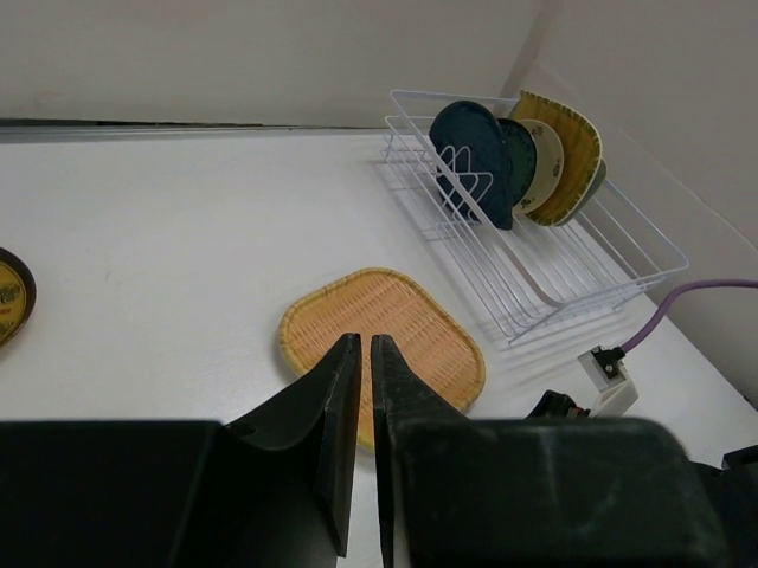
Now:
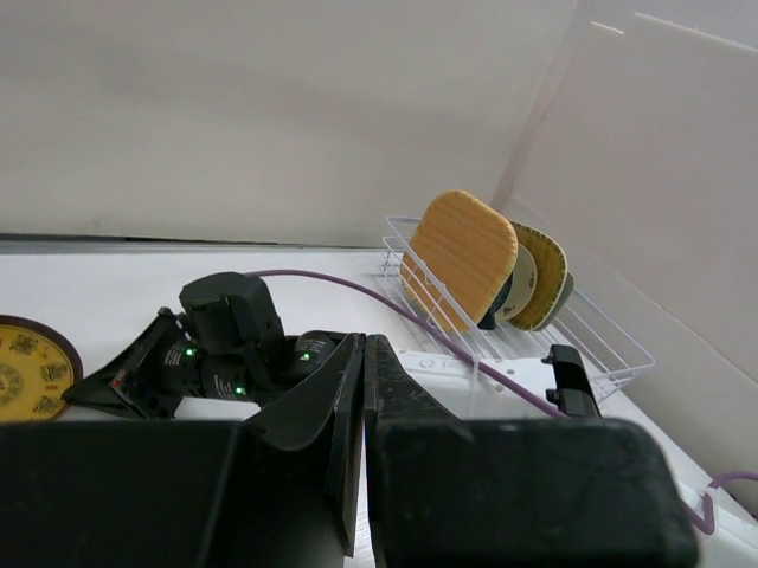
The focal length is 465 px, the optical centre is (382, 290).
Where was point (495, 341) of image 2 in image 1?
[512, 239]
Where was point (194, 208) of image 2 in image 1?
[157, 83]
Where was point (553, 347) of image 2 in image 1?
moved
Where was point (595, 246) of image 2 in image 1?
[631, 126]
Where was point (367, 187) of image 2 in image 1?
[366, 53]
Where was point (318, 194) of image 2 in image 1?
[306, 62]
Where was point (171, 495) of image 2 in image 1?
on the gripper
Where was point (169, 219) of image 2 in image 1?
[128, 97]
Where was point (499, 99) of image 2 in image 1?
out of view
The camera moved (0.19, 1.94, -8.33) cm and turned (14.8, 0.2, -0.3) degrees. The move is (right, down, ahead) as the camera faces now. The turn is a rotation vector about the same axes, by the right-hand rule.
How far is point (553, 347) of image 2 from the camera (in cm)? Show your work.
Same point in image 1: it moved, so can't triangulate
Estimated depth ≈ 40.5 cm
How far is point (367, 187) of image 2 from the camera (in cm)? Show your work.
Same point in image 1: (366, 53)
Lens distortion: small
With the camera's turn undone = (366, 53) rotated by (-14.8, -0.2, 0.3) degrees = (367, 189)
Disparity in y = 189 - 187 = 2 px, too small to triangulate
Estimated depth ≈ 88.6 cm
